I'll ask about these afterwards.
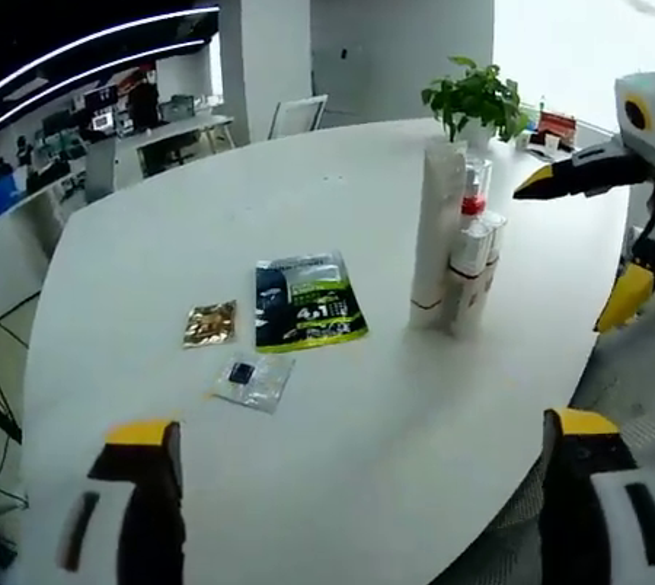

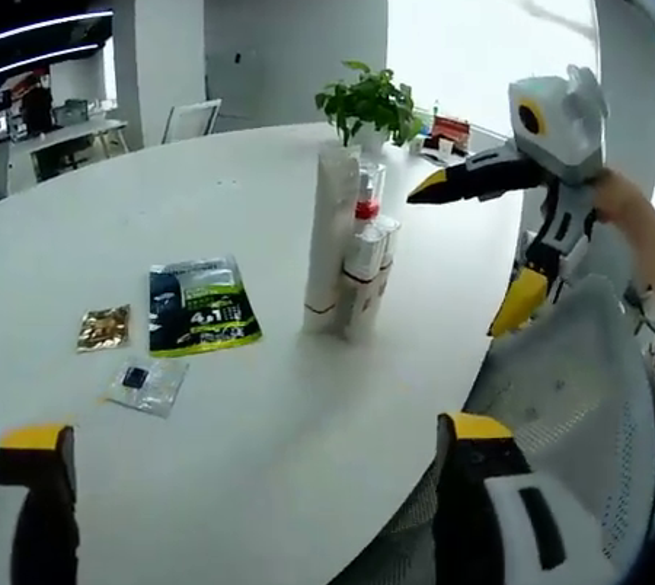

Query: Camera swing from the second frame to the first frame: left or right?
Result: left
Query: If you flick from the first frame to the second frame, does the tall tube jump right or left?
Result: left
